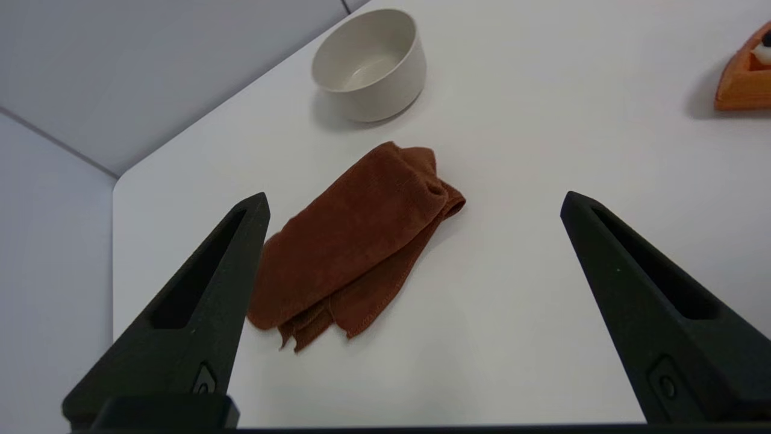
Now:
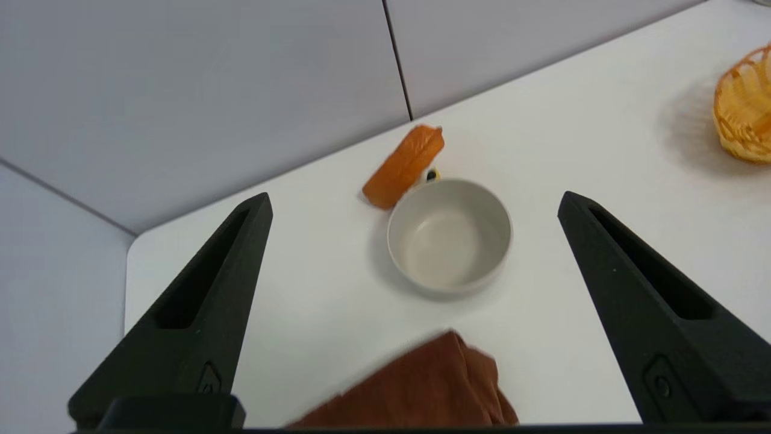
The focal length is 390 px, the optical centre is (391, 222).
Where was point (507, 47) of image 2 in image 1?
out of view
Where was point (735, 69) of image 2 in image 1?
out of view
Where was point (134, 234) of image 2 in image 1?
[115, 176]
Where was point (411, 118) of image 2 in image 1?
[348, 12]
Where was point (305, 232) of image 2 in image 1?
[259, 124]
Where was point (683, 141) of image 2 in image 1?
out of view
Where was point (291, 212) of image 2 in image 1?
[246, 113]
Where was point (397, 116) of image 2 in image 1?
[332, 10]
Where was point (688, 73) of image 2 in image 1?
out of view
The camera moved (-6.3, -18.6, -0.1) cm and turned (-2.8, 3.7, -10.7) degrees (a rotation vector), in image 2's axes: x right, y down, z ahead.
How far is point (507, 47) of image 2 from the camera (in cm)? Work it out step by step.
In image 1: out of view, so can't triangulate
Depth by eye ~ 46.1 cm
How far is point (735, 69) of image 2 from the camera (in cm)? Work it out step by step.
In image 1: out of view, so can't triangulate
Depth by eye ~ 40.2 cm
